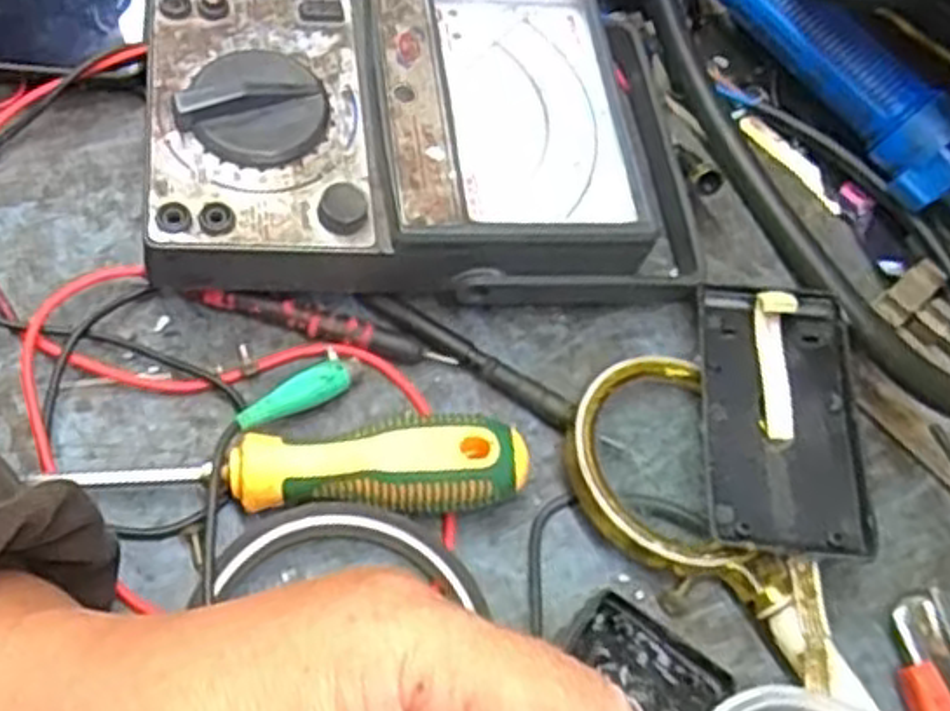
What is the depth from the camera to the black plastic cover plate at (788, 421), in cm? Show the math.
Edge pixels: (769, 290), (796, 554)
True span across the view ~ 8.4 cm
Span in the image = sqrt((796 - 769)**2 + (554 - 290)**2) = 265 px
Focal length ~ 1030 px
Depth = focal length * true span / span in the image = 1030 * 8.4 / 265 = 32.6 cm
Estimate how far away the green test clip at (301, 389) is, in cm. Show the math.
Edge pixels: (236, 425), (351, 368)
True span across the view ~ 4.1 cm
Span in the image = sqrt((351 - 236)**2 + (425 - 368)**2) = 128 px
Depth = focal length * true span / span in the image = 1030 * 4.1 / 128 = 33.0 cm
